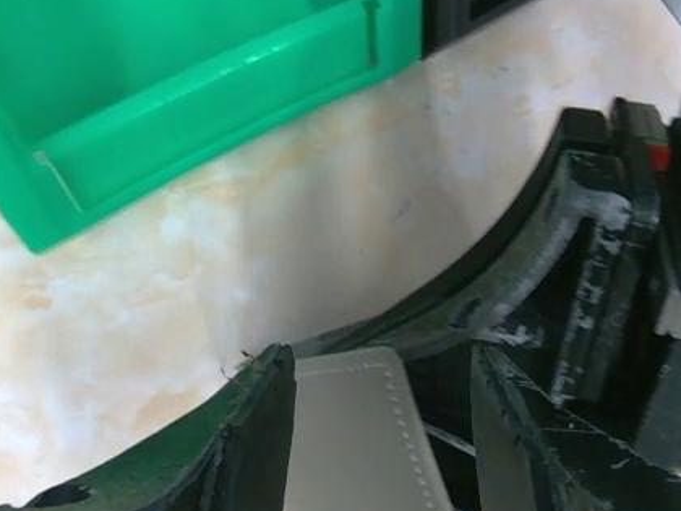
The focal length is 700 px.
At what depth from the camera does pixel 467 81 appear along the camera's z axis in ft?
0.804

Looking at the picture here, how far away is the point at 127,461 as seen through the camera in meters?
0.088

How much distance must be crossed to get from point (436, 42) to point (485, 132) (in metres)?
0.052

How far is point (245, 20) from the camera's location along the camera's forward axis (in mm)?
223

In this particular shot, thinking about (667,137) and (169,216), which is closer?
(667,137)

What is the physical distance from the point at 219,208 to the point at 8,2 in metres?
0.082

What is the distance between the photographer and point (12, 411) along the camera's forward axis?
0.202 metres

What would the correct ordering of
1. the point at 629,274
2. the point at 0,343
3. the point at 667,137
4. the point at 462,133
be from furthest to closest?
1. the point at 462,133
2. the point at 0,343
3. the point at 667,137
4. the point at 629,274

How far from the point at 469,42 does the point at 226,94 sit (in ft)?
0.345

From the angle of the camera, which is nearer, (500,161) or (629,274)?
(629,274)

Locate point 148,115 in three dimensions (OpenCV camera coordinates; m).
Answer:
(-0.046, -0.033, 0.172)

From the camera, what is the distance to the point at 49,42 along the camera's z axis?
0.208m

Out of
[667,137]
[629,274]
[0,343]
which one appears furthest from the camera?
[0,343]

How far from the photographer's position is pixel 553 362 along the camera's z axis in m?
0.147

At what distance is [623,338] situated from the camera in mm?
139

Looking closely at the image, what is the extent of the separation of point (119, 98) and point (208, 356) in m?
0.081

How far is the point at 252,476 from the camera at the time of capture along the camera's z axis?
98 mm

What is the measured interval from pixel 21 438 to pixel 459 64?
0.600 ft

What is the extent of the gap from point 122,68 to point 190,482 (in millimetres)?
163

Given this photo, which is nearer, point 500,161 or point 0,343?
point 0,343

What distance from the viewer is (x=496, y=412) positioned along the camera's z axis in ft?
0.358

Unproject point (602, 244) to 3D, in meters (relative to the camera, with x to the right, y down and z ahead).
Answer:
(0.050, -0.002, 0.130)

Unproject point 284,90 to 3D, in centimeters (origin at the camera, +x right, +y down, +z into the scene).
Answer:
(-1.5, -4.4, 18.8)
